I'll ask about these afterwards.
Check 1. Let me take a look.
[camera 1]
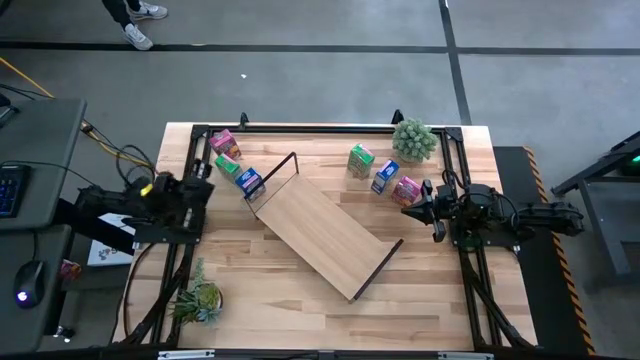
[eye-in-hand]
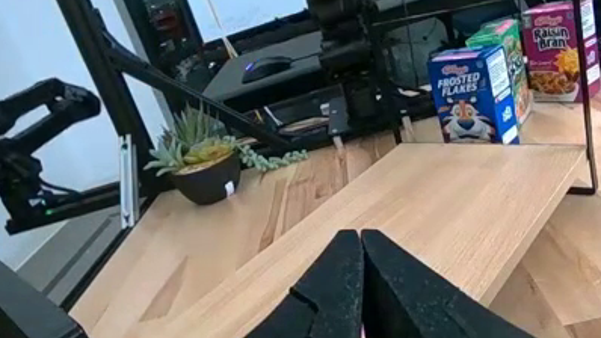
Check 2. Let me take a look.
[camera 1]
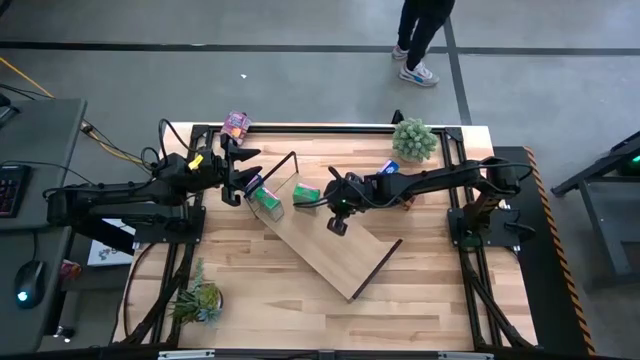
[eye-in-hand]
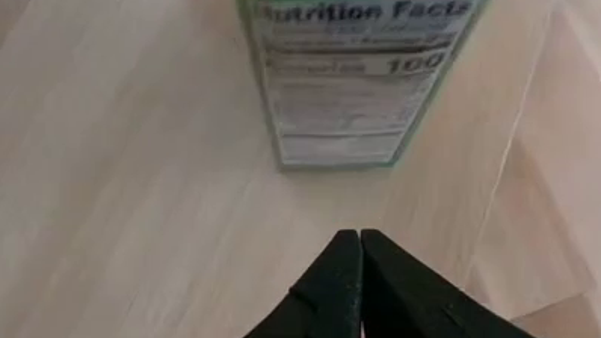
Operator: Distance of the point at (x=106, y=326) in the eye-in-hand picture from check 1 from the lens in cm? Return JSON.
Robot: {"estimate_cm": 48.6}
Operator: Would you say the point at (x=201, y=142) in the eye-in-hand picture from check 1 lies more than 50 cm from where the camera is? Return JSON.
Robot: {"estimate": true}
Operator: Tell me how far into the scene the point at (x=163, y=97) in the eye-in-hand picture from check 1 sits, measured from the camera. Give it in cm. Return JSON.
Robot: {"estimate_cm": 81.0}
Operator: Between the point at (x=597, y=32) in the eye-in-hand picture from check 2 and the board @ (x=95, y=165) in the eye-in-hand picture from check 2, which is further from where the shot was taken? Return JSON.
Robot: {"estimate": "point at (x=597, y=32) in the eye-in-hand picture from check 2"}
